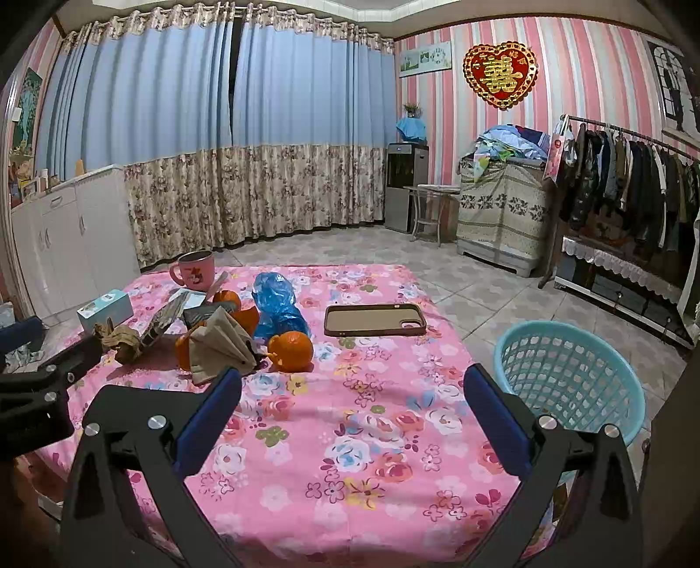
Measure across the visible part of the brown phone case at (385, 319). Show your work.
Actual size: about 15.5 cm
Opposite edges: (324, 321), (426, 319)
Size in pixels = sqrt((426 - 324)^2 + (321 - 319)^2) = 102 px
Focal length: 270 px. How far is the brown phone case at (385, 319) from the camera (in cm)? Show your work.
Distance = focal length * actual size / size in pixels = 270 * 15.5 / 102 = 41.0 cm
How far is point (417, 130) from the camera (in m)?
2.553
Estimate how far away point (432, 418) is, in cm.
23.9
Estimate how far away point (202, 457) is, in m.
0.063
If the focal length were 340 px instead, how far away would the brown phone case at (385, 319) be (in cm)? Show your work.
Distance = focal length * actual size / size in pixels = 340 * 15.5 / 102 = 51.7 cm
